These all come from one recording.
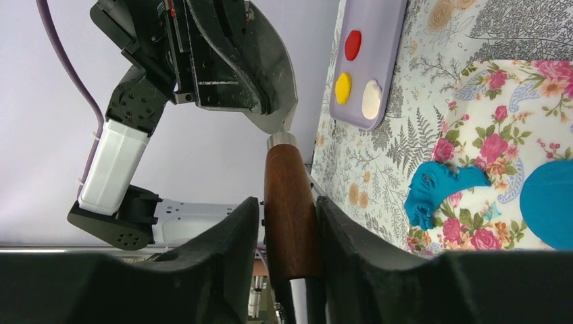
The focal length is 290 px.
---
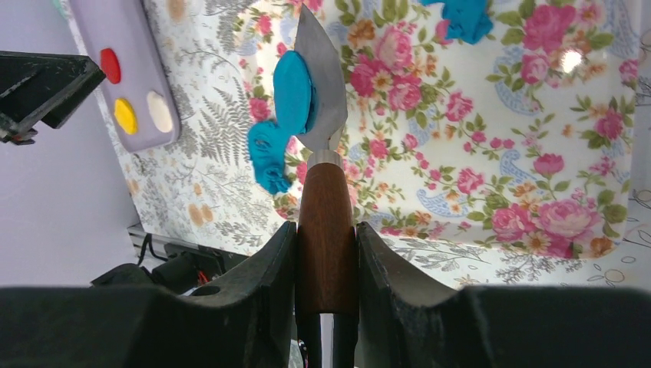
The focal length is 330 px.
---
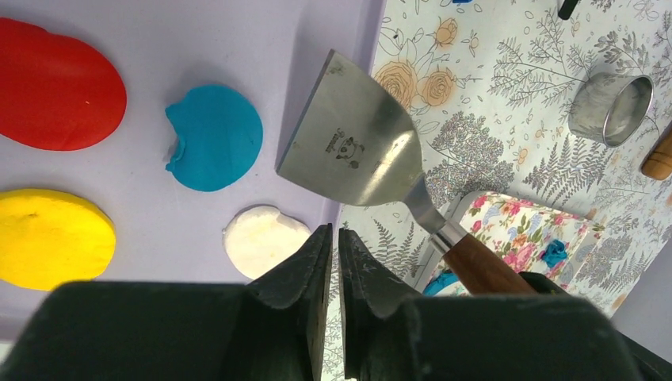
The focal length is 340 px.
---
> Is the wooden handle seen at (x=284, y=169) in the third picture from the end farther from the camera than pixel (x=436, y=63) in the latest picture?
No.
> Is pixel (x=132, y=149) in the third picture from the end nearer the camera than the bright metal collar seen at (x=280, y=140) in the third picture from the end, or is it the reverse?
The bright metal collar seen at (x=280, y=140) in the third picture from the end.
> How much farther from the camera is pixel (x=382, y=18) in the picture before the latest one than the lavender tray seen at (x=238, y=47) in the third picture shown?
5.2 cm.
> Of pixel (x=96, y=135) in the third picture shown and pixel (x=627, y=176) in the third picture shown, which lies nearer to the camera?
Pixel (x=96, y=135) in the third picture shown.
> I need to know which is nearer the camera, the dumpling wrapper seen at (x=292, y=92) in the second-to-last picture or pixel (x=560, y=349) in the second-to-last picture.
Pixel (x=560, y=349) in the second-to-last picture.
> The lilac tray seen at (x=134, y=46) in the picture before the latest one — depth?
47.7 cm.
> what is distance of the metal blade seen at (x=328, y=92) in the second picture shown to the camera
20.5 cm.
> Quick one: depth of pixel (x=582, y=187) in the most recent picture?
42.1 cm.
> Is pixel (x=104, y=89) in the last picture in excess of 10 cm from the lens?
Yes.
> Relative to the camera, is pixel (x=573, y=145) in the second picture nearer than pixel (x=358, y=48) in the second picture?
Yes.
